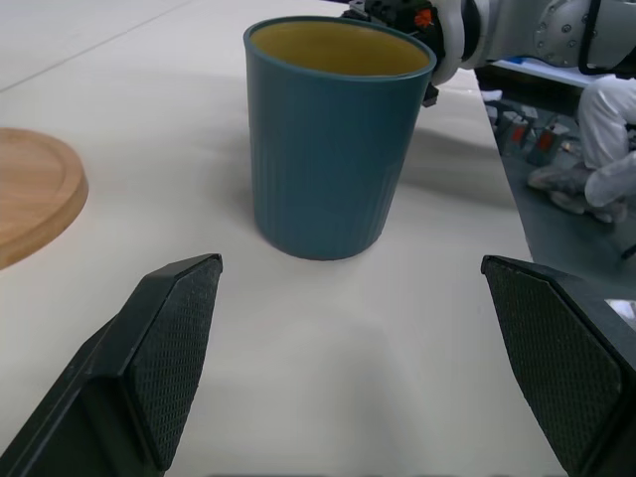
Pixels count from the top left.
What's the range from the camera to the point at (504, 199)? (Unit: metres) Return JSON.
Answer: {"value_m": 0.264}
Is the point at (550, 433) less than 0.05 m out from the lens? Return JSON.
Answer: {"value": false}
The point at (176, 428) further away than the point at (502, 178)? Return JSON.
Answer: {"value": false}
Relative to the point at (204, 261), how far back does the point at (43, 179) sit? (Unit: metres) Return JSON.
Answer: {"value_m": 0.123}
